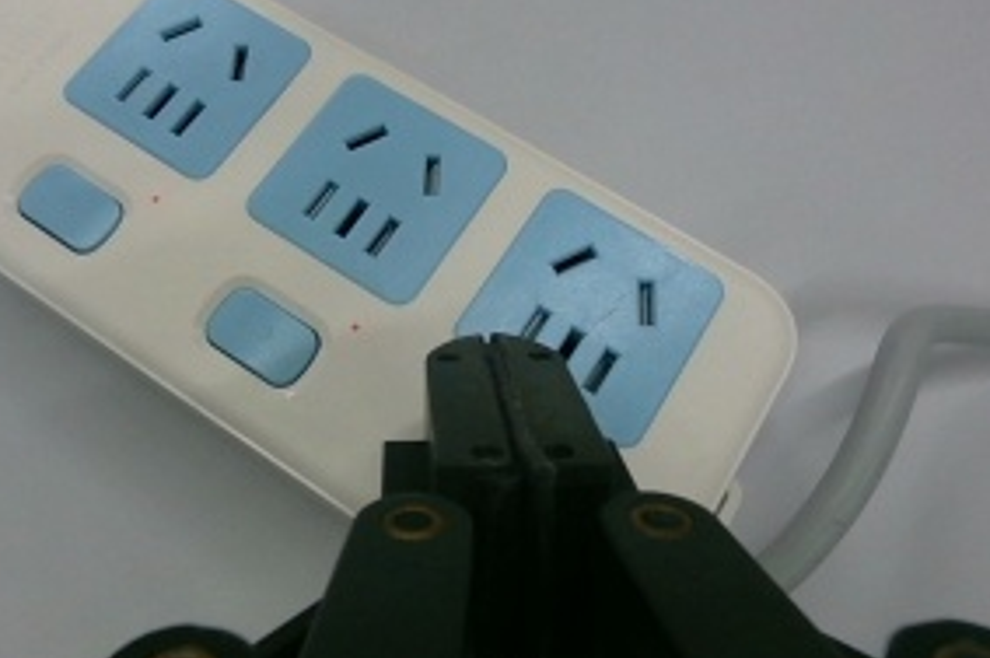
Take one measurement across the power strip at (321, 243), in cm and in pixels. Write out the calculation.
Actual span ≈ 6.9 cm
Opposite edges: (220, 422), (414, 81)
Span in pixels = √((414 - 220)² + (422 - 81)²) = 392 px
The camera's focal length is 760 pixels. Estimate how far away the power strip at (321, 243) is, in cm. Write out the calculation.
Distance = focal length × actual span / span in pixels = 760 × 6.9 / 392 = 13.4 cm
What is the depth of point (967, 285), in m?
0.16
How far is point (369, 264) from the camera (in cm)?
12.5
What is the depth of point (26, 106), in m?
0.14
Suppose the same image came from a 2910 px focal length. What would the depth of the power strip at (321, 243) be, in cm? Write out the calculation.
Distance = focal length × actual span / span in pixels = 2910 × 6.9 / 392 = 51.2 cm
